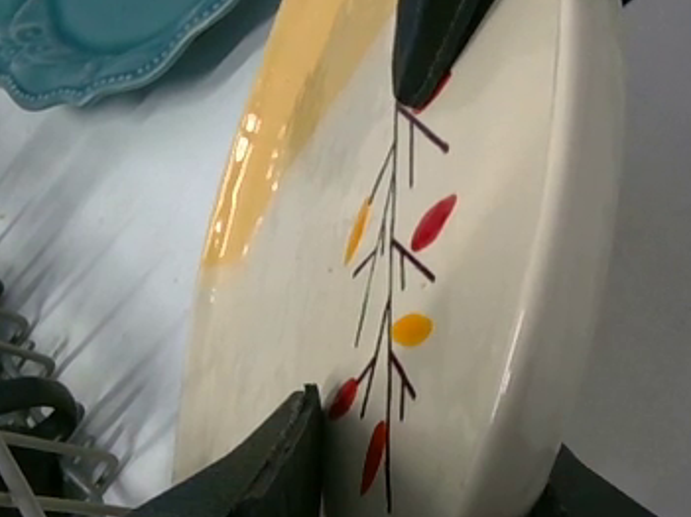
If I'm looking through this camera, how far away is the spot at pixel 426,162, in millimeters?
roughly 133 mm
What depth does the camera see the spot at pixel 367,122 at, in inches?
roughly 6.6 in
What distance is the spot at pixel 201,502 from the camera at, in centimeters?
roughly 9.3 cm
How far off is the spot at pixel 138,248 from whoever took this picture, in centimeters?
roughly 31.5 cm
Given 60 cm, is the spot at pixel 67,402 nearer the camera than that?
yes
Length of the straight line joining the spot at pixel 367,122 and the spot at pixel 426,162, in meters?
roughly 0.039 m
